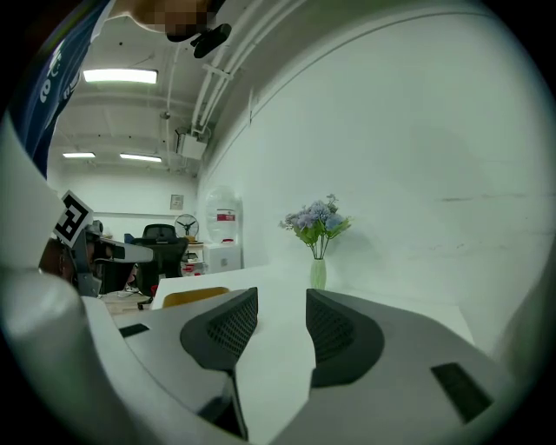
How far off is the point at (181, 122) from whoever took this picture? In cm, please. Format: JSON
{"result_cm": 203.4}
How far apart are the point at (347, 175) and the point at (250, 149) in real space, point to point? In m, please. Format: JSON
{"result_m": 0.993}
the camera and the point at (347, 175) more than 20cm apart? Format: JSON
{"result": true}
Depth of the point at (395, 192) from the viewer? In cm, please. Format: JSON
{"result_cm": 33.3}
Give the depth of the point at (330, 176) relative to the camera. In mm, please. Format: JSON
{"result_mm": 519}
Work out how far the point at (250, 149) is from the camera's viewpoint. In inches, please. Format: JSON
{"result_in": 44.1}
